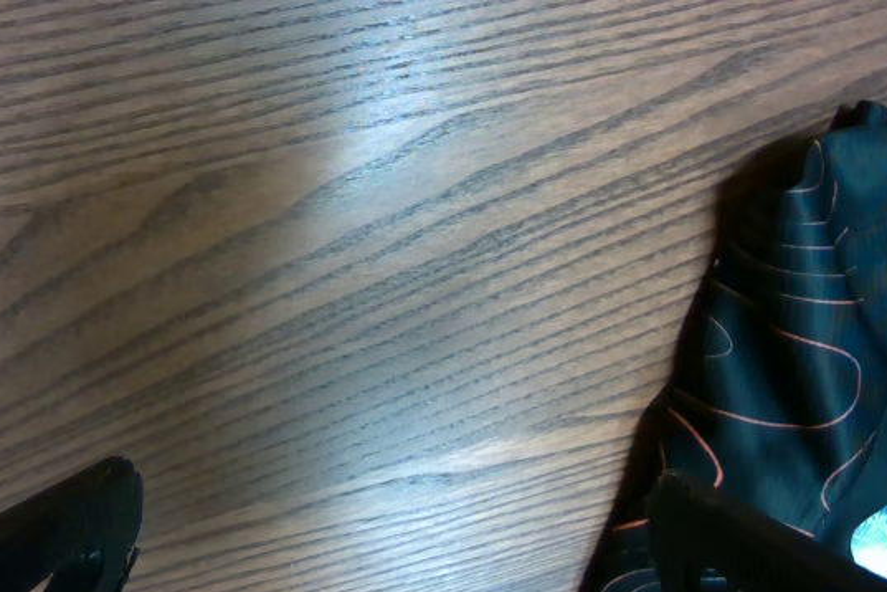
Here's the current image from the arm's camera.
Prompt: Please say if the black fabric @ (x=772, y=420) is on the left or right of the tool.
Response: right

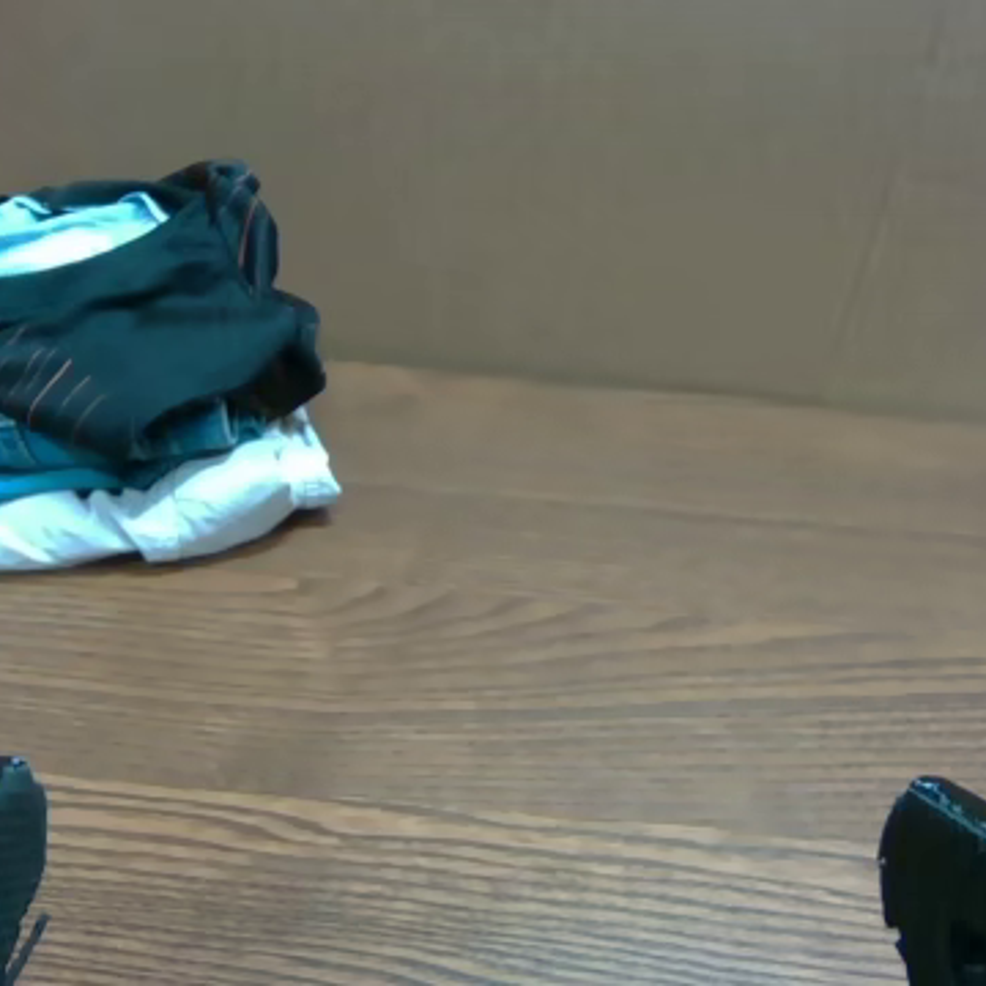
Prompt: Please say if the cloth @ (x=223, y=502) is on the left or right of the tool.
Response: left

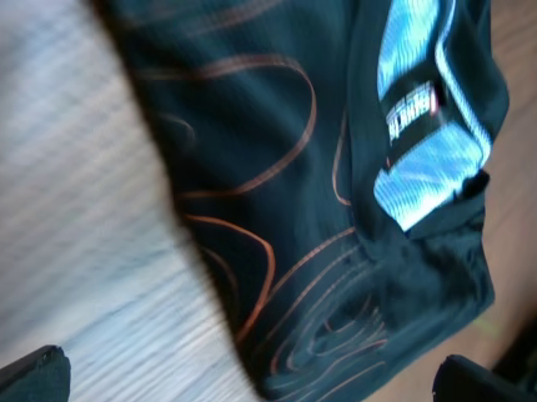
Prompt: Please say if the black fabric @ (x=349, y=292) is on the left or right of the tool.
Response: right

